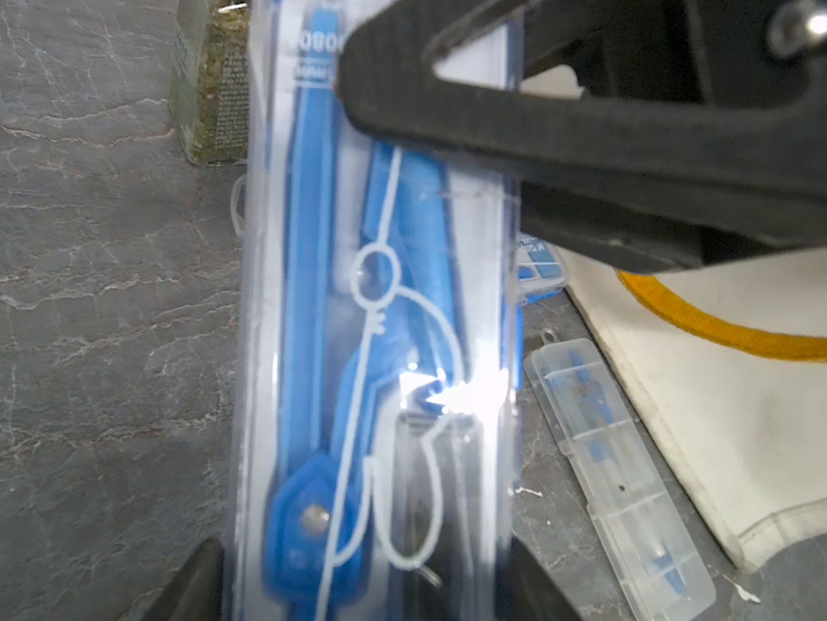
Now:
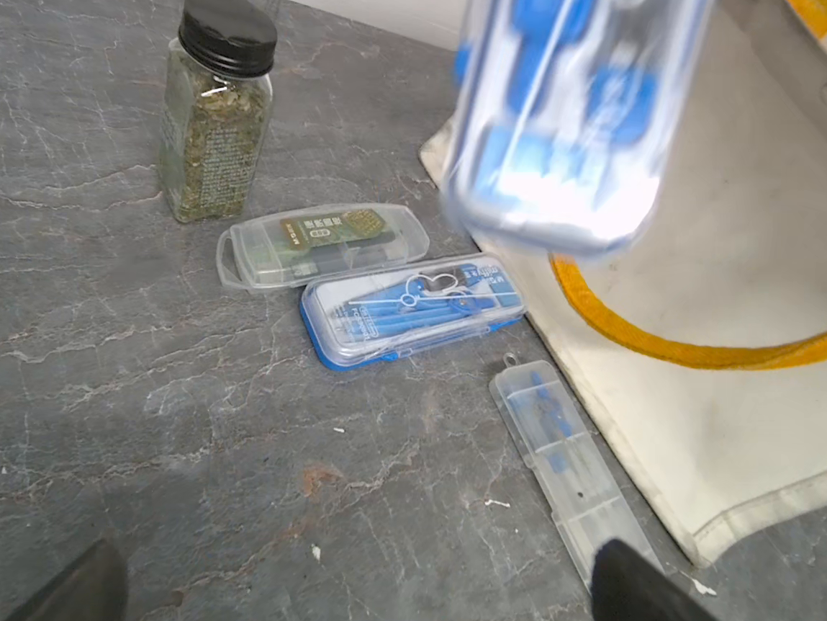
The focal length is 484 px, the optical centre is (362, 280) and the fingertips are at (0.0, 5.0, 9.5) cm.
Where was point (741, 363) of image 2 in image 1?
[825, 355]
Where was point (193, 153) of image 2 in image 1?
[208, 82]
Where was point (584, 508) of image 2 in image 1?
[625, 503]
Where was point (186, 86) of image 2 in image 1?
out of view
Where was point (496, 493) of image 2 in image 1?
[527, 481]
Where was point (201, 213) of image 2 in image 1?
[216, 155]
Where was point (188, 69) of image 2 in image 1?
out of view
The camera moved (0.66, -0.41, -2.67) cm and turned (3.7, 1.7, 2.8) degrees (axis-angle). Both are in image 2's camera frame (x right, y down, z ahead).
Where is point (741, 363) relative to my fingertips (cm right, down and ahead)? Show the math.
Match in image 1: (825, 355)
Lens distortion: small
With the camera's turn undone = (825, 355) rotated by (-3.7, -1.7, -2.8) degrees = (807, 363)
Parallax in x = 807 − 741 = 66 px
Pixels from centre = 807 − 362 = 445 px
Depth = (focal length × move right − pixels from centre × move ahead) ÷ parallax = (484 × 0.66 − 445 × (-2.67)) ÷ 66 = (319.44 − (-1188.15)) ÷ 66 = 1507.59 ÷ 66 = 22.8 cm
Right of the camera ≈ 17.9 cm
Down from the camera ≈ 3.7 cm
From the fingertips = (right, down, depth) − fingertips = (17.9, 3.7, 22.8) − (0.0, 5.0, 9.5) = (17.9, -1.3, 13.3) cm
If I closed now, would that point be between the fingertips? no
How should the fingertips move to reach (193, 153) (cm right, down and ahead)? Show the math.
Match in image 1: (208, 82)
Lens distortion: small, but non-square pixels can throw off triangulation
Depth ≈ 23.9 cm
Right of the camera ≈ -8.3 cm
Down from the camera ≈ -5.9 cm
From the fingertips = (right, down, depth) − fingertips = (-8.3, -5.9, 23.9) − (0.0, 5.0, 9.5) = (-8.3, -10.9, 14.4) cm
If I closed now, would that point be between the fingertips? no
